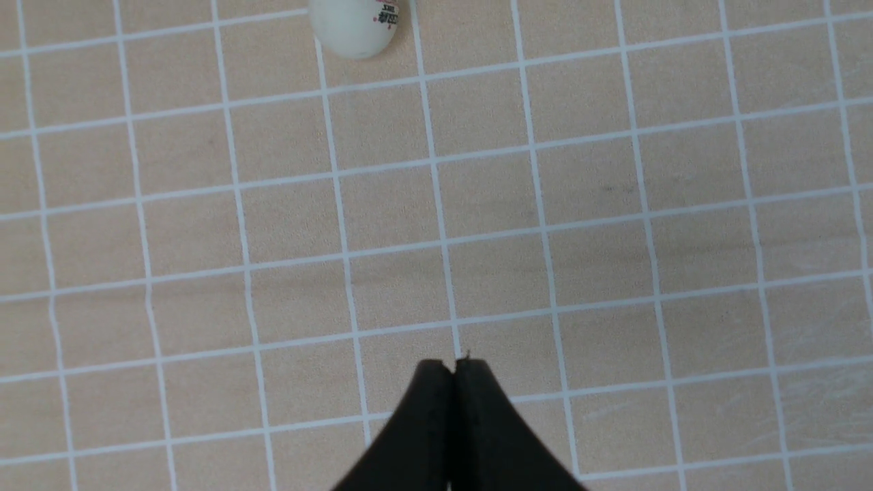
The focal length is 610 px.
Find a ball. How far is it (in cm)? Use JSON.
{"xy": [352, 22], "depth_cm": 26.4}
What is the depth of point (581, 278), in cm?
29.1
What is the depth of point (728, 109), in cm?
29.0
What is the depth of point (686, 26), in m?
0.292
